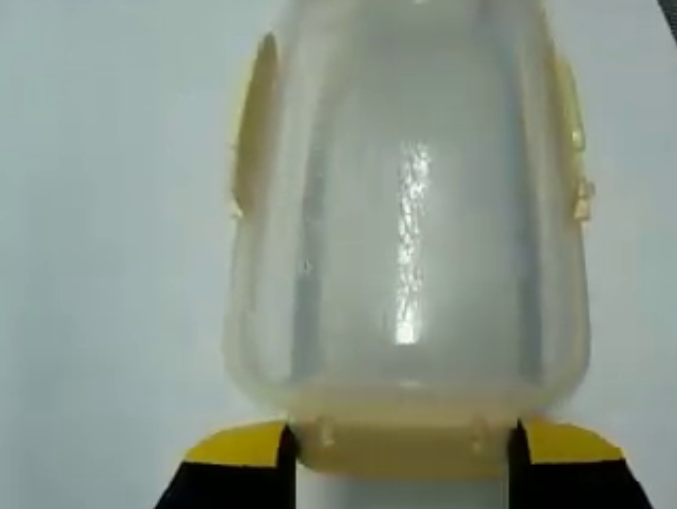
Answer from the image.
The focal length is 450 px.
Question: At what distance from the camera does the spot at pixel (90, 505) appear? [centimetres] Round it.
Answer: 21

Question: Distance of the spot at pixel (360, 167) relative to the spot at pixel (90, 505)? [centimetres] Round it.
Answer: 25

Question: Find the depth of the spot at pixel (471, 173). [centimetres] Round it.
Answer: 18

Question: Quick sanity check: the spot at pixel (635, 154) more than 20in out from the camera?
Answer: no

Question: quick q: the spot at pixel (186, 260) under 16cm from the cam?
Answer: no

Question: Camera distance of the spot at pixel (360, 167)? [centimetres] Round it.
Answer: 19

